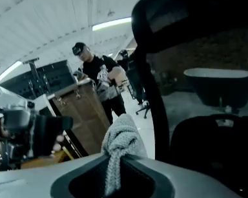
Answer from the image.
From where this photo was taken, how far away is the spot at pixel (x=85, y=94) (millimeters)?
Approx. 631 millimeters.

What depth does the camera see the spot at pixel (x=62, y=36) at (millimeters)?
Approx. 2265 millimeters.

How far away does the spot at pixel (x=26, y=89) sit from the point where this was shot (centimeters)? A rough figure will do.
Approx. 93 centimeters.

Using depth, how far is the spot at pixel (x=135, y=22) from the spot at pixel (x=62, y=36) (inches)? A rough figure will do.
Approx. 124 inches.

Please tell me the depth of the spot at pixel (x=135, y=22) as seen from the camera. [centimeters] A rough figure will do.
Approx. 23 centimeters.

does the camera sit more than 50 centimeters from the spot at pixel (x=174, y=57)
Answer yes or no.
No.

